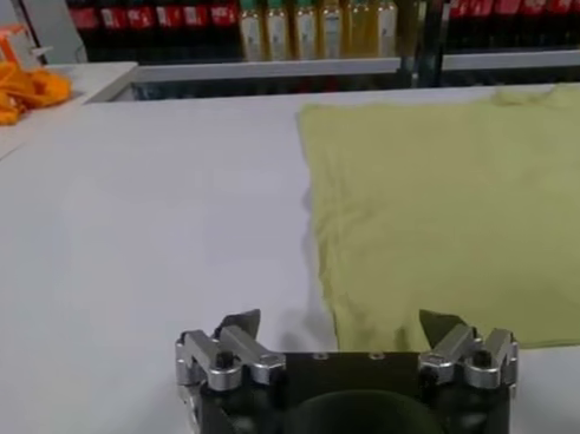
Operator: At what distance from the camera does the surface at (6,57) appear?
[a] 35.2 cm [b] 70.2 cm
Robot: b
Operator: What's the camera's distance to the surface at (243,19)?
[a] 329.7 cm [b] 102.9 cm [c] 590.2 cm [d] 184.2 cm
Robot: b
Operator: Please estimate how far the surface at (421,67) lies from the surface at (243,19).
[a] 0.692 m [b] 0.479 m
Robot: b
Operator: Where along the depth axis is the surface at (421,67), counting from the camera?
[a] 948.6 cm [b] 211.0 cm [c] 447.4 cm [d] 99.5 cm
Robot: d
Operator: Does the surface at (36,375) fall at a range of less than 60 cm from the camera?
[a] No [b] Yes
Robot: b
